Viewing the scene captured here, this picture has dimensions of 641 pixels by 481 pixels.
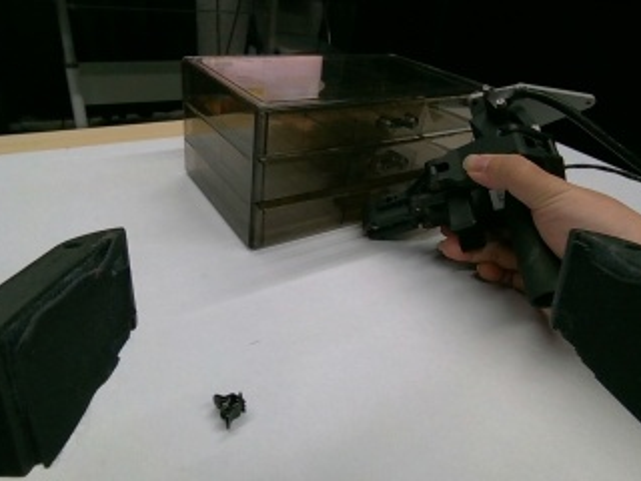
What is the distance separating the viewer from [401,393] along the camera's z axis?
230 mm

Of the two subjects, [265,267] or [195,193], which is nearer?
[265,267]

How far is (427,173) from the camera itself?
304mm

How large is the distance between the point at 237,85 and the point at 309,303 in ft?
0.506

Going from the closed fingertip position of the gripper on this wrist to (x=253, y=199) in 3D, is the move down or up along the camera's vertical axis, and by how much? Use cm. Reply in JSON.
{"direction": "up", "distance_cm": 3.5}

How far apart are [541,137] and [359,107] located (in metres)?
0.121

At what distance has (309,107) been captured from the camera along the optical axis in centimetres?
28.0

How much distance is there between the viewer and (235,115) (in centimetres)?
29.1

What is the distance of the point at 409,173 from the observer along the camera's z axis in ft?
1.218

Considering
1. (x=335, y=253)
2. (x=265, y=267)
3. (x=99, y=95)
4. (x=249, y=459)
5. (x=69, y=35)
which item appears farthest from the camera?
(x=99, y=95)

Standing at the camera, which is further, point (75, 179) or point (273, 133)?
point (75, 179)

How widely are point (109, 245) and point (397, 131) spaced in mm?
287

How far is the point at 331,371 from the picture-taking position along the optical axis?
23.6 centimetres

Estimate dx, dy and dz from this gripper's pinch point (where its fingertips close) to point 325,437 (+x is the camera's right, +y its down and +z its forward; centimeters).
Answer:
(-0.6, 8.5, 8.9)

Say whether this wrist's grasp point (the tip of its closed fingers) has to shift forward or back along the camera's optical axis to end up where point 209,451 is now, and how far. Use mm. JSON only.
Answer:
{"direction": "forward", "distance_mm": 76}

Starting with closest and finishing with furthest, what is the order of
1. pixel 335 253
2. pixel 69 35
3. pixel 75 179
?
pixel 335 253, pixel 75 179, pixel 69 35

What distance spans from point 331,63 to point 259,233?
0.587 feet

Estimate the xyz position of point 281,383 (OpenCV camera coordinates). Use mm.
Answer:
(-20, 74, 225)

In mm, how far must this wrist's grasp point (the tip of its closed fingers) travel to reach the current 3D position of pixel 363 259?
212

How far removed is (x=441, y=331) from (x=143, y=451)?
179 millimetres

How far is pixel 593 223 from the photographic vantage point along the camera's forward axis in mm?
229

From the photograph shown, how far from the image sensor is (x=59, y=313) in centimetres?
6.9

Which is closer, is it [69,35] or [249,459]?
[249,459]

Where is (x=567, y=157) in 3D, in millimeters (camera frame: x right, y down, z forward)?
(327, -110, 576)

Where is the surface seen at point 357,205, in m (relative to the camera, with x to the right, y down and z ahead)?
(0.030, -0.029, 0.355)

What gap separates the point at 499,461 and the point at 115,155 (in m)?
0.393

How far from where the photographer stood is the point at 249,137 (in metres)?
0.278
